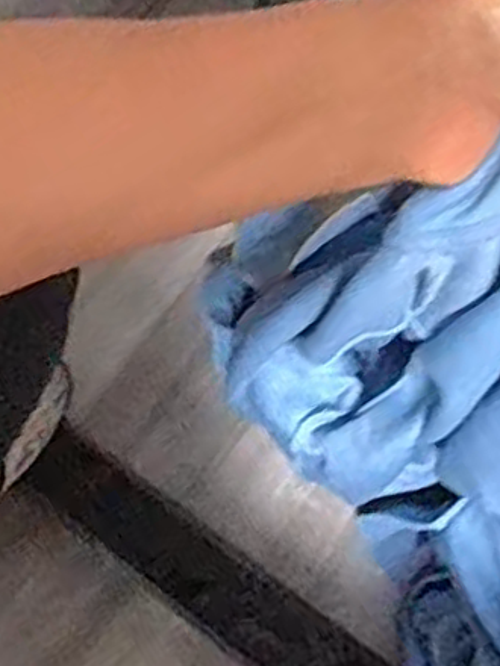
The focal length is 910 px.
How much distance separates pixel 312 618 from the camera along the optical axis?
73.8cm

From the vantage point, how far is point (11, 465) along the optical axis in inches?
26.47

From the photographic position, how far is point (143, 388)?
0.798 metres

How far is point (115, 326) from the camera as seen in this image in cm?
78.4

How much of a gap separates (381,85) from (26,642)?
1.979 feet

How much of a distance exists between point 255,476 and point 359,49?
1.851ft

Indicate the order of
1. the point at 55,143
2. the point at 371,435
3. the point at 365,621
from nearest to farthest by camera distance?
the point at 55,143 < the point at 371,435 < the point at 365,621

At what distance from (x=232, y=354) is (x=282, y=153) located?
38.2 centimetres

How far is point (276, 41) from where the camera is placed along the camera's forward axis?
0.845ft

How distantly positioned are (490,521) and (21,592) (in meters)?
0.368

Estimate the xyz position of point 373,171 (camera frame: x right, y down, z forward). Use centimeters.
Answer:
(3.7, -5.0, 27.9)

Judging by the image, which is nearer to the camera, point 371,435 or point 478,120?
point 478,120

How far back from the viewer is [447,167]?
28.0 centimetres

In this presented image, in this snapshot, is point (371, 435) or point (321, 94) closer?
point (321, 94)

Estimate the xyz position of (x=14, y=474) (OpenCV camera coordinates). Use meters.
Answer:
(-0.177, 0.105, 0.675)

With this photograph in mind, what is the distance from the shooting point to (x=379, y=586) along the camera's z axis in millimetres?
738

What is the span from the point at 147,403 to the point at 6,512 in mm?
151

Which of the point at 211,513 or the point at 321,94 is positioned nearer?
the point at 321,94

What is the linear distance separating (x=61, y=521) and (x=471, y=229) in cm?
52.9

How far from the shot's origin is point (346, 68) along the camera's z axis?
0.257 meters

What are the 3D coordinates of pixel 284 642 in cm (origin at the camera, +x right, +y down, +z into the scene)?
(2.5, 24.4, 73.6)

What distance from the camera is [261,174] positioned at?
274 mm

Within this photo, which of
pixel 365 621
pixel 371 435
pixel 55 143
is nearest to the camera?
pixel 55 143
